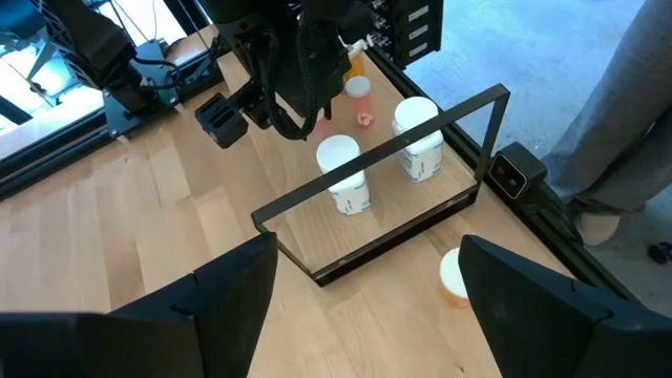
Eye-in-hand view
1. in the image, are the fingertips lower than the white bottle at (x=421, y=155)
Yes.
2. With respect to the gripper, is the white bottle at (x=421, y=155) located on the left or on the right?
Right.
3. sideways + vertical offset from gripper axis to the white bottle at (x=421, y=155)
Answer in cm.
Right by 6.8 cm / down by 2.2 cm.
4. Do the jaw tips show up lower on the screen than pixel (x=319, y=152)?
Yes.
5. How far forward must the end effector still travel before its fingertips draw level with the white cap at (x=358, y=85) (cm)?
29.1 cm.
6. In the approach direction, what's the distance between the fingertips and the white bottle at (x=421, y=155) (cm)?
22.0 cm.
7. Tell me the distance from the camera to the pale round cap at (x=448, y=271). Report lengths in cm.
29.9 cm.
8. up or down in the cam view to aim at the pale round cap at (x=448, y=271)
Down.
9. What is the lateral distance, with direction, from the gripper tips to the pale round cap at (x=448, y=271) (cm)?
Right by 8.6 cm.
